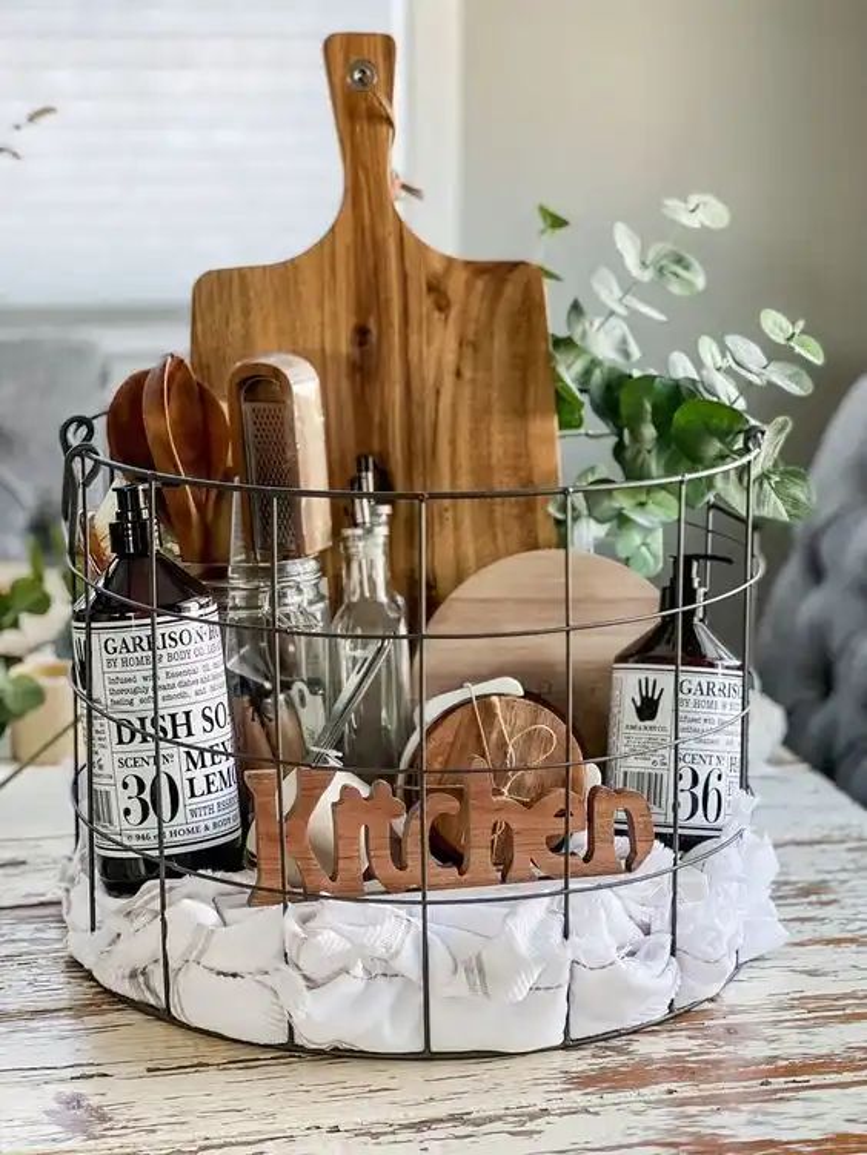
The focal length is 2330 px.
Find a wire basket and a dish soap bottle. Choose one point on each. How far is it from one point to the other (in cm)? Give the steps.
Wire basket: at (418, 903), depth ~ 122.7 cm
Dish soap bottle: at (137, 722), depth ~ 129.6 cm
Gap across the image ~ 18.1 cm
Depth gap = 129.6 - 122.7 = 6.9 cm
Total distance = sqrt(gap across the image**2 + depth gap**2) = sqrt(18.1**2 + 6.9**2) = 19.4 cm
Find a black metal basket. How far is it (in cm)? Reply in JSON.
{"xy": [683, 529], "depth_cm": 130.0}
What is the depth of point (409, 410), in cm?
151.6
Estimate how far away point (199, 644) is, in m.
1.291
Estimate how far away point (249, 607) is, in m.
1.372
